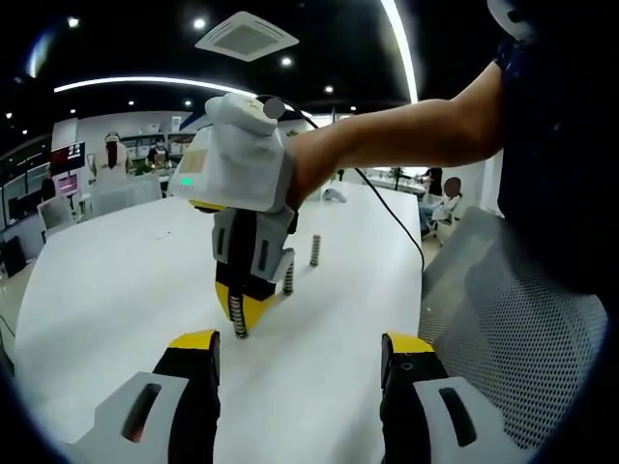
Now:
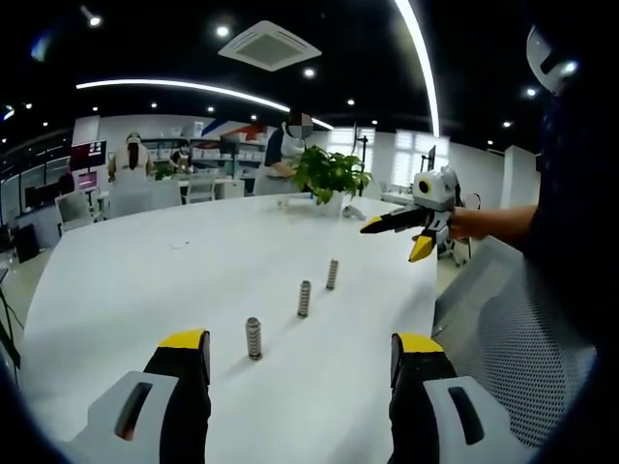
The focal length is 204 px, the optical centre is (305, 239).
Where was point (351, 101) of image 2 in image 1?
[329, 89]
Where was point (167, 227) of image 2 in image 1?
[149, 220]
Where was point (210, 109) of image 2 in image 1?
[187, 103]
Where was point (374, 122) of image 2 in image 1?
[353, 108]
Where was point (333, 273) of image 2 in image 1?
[316, 248]
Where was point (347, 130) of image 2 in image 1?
[326, 117]
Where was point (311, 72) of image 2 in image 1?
[289, 61]
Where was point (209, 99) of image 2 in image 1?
[186, 92]
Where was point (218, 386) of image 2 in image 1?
hidden
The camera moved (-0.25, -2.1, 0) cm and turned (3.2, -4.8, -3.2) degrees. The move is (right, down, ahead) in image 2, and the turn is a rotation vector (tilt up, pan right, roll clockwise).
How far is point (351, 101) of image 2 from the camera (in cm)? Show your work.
Match in image 1: (329, 89)
Lens distortion: too large to triangulate
Depth ≈ 379.7 cm
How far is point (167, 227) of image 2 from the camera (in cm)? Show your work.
Match in image 1: (149, 220)
Lens distortion: too large to triangulate
Depth ≈ 60.8 cm
